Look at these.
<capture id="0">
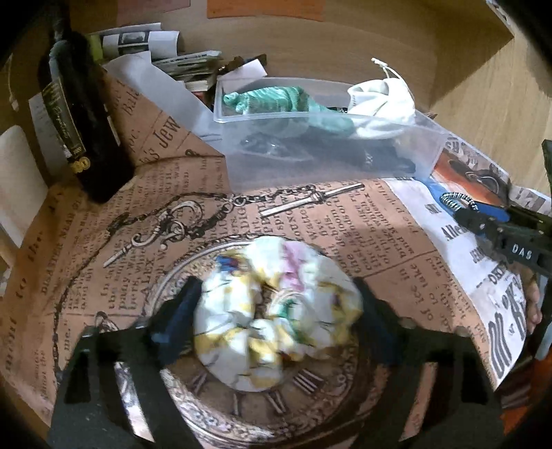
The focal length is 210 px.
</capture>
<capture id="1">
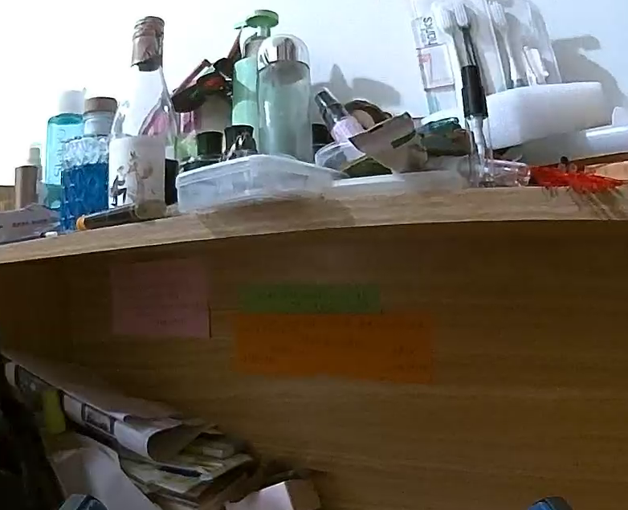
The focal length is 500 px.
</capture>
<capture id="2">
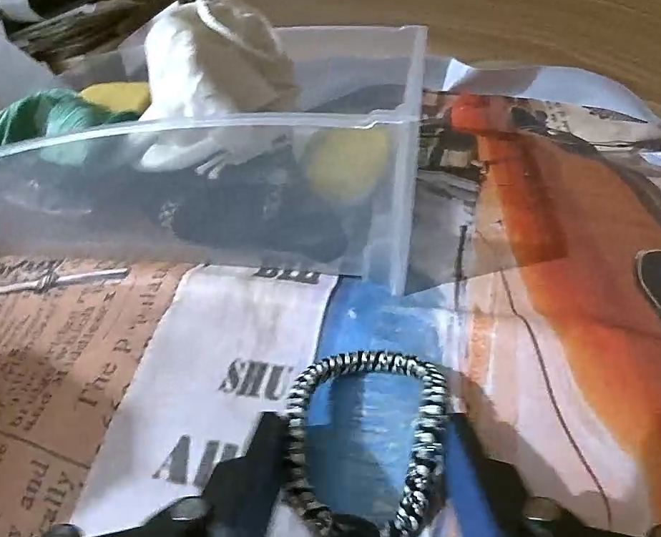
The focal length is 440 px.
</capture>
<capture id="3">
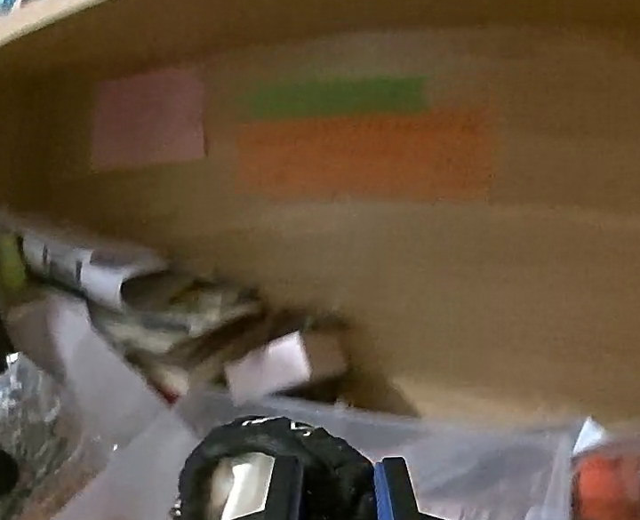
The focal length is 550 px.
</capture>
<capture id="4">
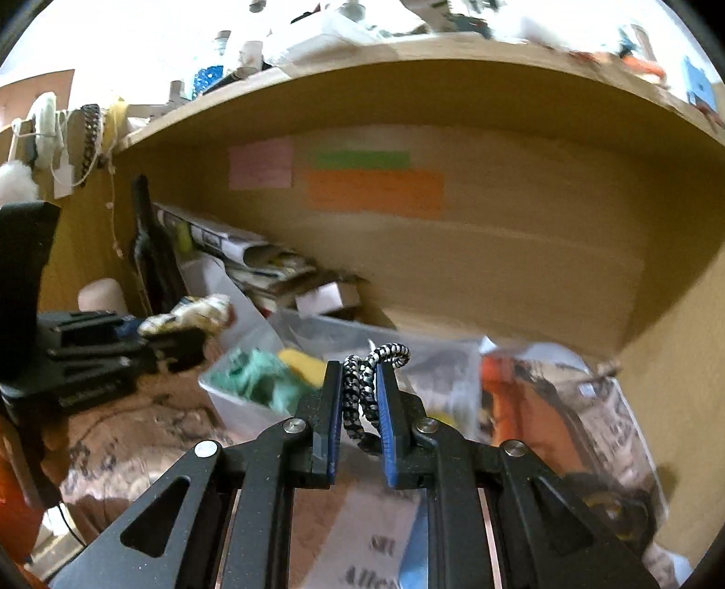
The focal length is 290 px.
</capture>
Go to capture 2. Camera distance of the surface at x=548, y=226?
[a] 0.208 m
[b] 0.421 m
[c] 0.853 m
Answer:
a
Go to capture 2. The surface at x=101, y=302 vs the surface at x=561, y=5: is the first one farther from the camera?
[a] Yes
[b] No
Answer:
b
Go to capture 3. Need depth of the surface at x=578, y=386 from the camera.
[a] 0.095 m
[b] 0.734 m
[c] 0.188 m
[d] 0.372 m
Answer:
d
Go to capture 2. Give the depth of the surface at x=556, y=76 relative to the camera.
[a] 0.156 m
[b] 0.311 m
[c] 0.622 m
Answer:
b
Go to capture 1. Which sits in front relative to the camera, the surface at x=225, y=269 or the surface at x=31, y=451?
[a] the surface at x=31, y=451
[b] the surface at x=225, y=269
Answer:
a
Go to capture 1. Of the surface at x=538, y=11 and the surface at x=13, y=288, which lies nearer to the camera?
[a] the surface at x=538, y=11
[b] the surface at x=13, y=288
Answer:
a
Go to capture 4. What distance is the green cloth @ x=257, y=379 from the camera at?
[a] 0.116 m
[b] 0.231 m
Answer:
b
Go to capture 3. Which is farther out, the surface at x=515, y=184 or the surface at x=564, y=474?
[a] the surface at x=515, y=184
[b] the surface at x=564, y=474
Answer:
a
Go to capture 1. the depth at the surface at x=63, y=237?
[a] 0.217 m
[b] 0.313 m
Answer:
b
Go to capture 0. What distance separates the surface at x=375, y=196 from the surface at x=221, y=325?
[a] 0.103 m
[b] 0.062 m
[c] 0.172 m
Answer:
c
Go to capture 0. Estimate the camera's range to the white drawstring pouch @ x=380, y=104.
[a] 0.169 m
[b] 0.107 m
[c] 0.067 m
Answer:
a
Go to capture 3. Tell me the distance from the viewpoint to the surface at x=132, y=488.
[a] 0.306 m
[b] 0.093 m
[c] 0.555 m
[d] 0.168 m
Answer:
a
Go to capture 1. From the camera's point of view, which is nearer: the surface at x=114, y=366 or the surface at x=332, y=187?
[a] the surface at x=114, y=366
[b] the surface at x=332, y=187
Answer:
b
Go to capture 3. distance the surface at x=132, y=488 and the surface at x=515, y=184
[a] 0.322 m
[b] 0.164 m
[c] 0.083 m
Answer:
a
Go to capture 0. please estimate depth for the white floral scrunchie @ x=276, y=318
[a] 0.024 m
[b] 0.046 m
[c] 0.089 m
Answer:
c
